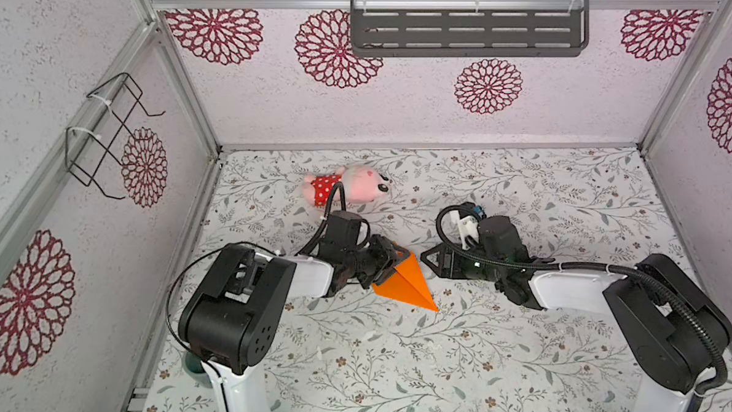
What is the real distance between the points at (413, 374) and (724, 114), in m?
0.859
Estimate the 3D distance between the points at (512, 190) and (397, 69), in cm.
41.3
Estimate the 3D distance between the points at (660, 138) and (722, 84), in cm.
25.2
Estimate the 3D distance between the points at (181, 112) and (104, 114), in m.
0.347
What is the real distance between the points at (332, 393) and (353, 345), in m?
0.093
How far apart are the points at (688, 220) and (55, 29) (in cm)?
136.2
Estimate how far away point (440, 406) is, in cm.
82.5
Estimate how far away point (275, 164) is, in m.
1.204
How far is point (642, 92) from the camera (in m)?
1.157
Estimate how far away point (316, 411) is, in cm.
81.9
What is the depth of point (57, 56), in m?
0.729
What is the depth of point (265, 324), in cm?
52.5
